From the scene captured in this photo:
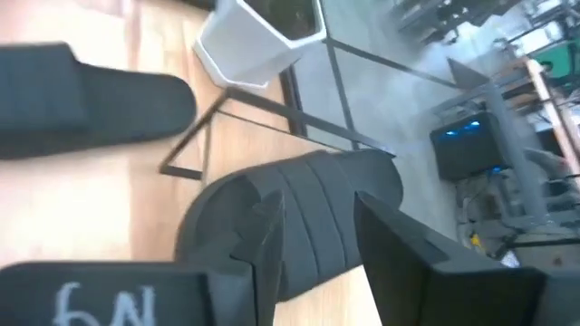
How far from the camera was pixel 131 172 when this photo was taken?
320mm

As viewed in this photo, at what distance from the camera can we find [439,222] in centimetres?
241.6

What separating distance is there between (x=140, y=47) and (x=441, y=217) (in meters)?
2.620

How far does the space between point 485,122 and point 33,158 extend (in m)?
2.964

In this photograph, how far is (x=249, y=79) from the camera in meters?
0.412

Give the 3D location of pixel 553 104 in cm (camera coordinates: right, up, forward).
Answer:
(216.8, 46.6, 240.9)

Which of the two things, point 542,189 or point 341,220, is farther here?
point 542,189

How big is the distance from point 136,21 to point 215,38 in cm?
10.8

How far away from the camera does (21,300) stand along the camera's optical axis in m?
0.035

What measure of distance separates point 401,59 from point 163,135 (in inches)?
119.89

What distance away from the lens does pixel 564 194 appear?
245.6cm

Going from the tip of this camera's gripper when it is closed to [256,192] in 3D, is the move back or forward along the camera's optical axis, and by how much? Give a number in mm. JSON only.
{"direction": "forward", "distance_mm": 66}

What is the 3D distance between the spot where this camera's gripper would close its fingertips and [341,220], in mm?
91

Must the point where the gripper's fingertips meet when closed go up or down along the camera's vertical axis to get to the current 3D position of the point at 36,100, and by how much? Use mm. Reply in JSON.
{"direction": "up", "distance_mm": 68}

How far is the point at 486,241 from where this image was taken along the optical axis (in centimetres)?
278.3

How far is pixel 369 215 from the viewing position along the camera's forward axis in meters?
0.090

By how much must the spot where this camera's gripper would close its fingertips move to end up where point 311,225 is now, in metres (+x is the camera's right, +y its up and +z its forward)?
(0.003, -0.021, 0.072)

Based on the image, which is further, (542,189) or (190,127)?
(542,189)

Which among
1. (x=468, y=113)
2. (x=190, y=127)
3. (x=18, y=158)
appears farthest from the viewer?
(x=468, y=113)

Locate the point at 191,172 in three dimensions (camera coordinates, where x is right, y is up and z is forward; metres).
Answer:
(-0.119, -0.014, 0.359)

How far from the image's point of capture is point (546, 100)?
243.8 cm

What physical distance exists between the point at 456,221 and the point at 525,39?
2.550m

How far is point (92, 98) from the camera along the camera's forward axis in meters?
0.288

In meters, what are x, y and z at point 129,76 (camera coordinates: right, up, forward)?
(-0.175, 0.092, 0.320)

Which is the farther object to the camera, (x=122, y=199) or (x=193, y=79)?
(x=193, y=79)

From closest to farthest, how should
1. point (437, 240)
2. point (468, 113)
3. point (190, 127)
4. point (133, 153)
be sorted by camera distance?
point (437, 240), point (133, 153), point (190, 127), point (468, 113)

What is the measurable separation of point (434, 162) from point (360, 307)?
107.57 inches
